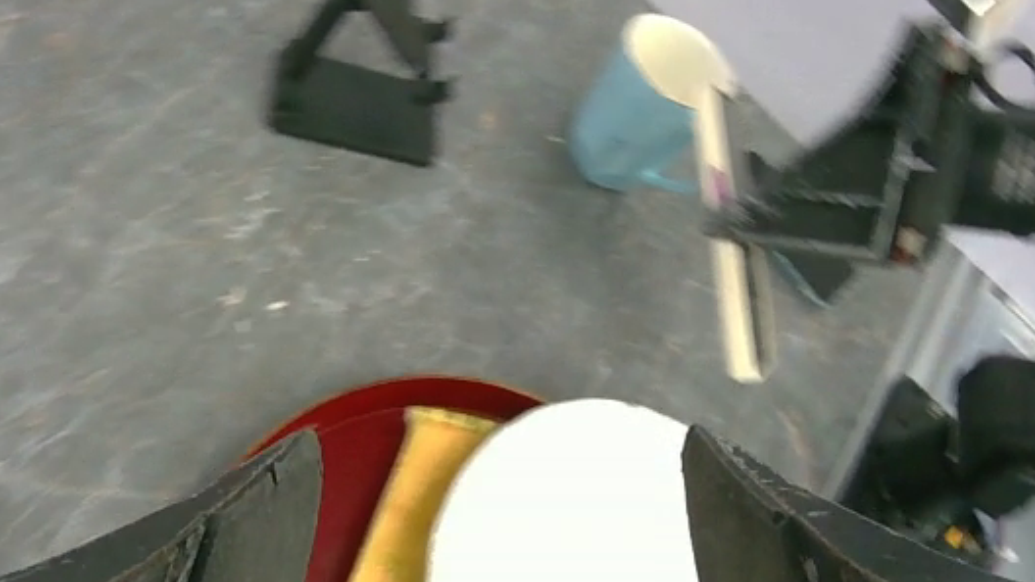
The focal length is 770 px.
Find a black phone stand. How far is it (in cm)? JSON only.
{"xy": [330, 100], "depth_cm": 51.6}
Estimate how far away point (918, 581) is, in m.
0.07
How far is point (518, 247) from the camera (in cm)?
53.7
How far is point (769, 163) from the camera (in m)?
0.68
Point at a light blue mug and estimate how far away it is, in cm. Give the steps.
Position in the image: (630, 130)
Edge pixels: (625, 189), (675, 20)
Apparent size = √((675 - 625)² + (189 - 20)²) = 176 px
Real size ≈ 12.2 cm
Depth = focal length × real size / apparent size = 770 × 12.2 / 176 = 53.4 cm
